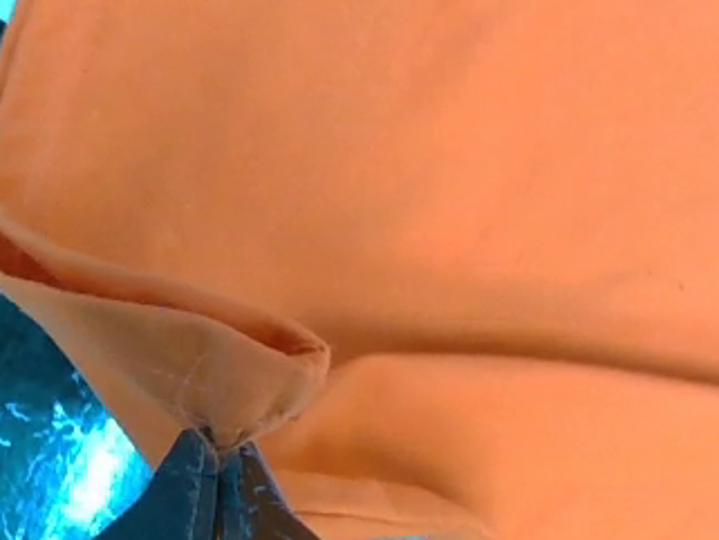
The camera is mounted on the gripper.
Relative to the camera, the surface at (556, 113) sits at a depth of 10.0 in.
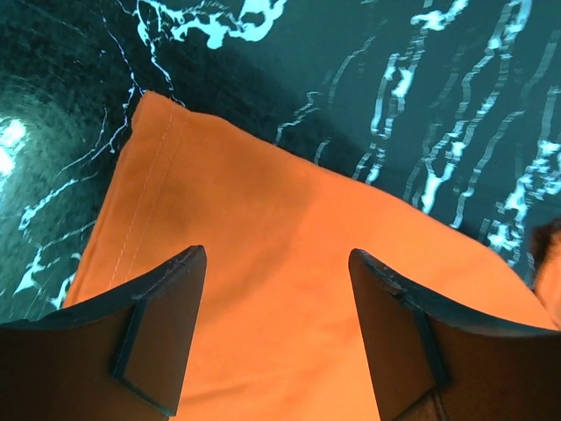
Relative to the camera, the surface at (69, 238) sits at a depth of 5.5 in.
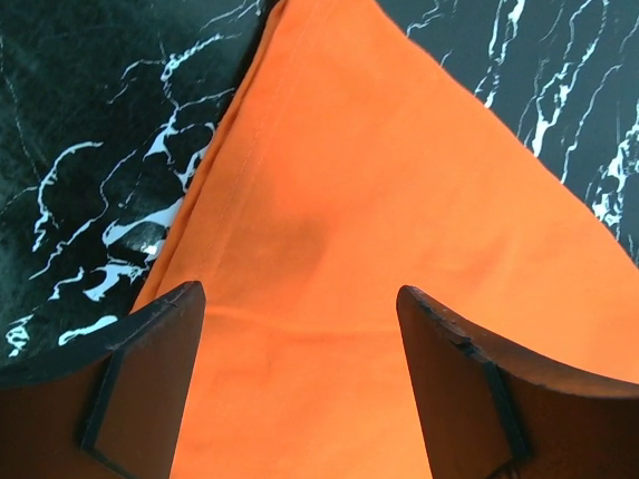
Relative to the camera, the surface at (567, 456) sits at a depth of 2.3 in.
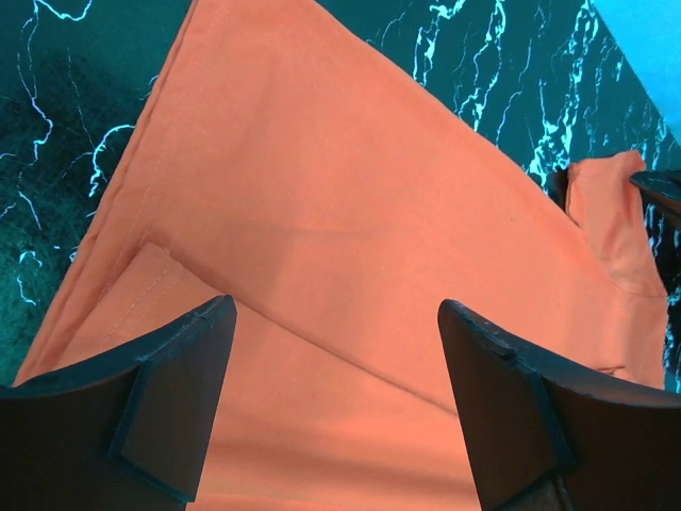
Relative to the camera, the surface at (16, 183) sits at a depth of 6.8 in.
